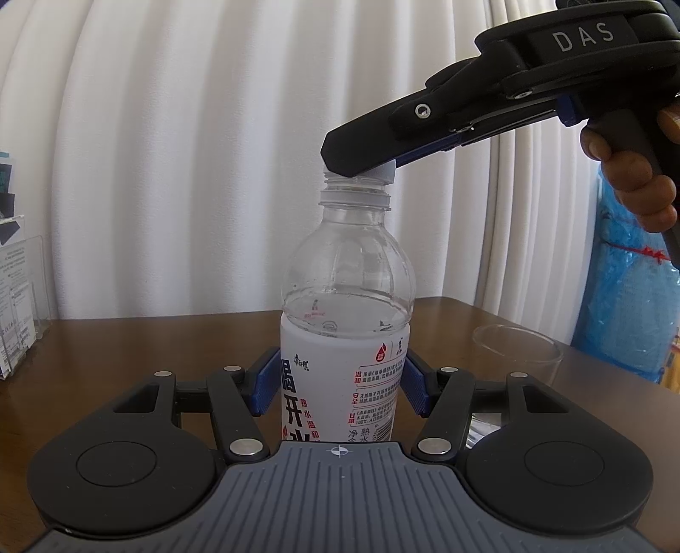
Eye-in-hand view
When you look at this photo, can you tell me which of the two, the point at <601, 329> or the brown table @ <140, 345>, is positioned farther away from the camera that took it?
The point at <601, 329>
How far off is the point at <518, 336> from whoever took this picture?
441mm
How far is the point at <402, 140> from where the picture was taken?
96mm
